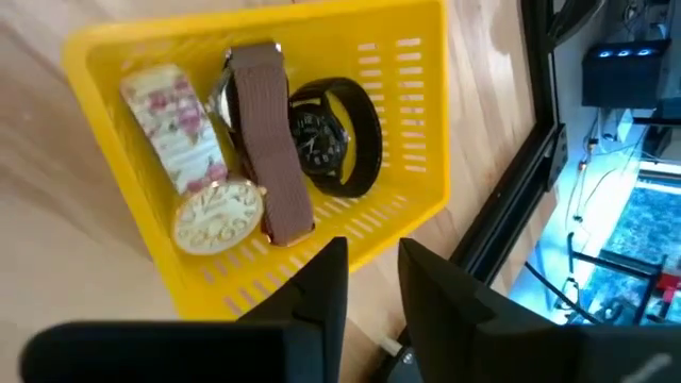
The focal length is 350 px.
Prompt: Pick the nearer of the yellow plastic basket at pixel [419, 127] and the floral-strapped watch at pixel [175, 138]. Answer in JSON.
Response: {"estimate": "floral-strapped watch"}

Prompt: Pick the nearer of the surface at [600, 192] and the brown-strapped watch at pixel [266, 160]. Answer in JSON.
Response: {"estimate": "brown-strapped watch at pixel [266, 160]"}

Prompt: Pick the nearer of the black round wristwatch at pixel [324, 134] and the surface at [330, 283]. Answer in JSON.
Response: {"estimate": "surface at [330, 283]"}

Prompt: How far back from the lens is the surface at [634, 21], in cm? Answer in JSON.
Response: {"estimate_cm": 310.8}

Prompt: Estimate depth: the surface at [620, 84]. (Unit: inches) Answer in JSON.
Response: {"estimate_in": 109.6}

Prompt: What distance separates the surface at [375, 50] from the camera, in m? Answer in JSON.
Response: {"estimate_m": 0.188}

